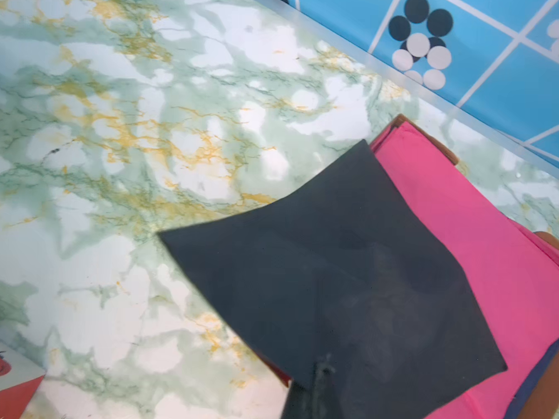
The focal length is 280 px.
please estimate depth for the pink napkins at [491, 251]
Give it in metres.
The pink napkins at [491, 251] is at a depth of 0.214 m.

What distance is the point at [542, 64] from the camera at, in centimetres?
Along the camera's viewing axis, the point at [542, 64] is 24.1 cm out.

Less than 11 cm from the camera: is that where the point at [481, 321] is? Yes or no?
No

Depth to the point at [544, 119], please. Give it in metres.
The point at [544, 119] has a depth from the camera of 0.273 m.

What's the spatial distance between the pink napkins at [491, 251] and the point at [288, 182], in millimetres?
In the real scene, the pink napkins at [491, 251] and the point at [288, 182] are separated by 184 mm, point to point.

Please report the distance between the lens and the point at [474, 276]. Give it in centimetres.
The distance between the lens and the point at [474, 276] is 21.1 cm.

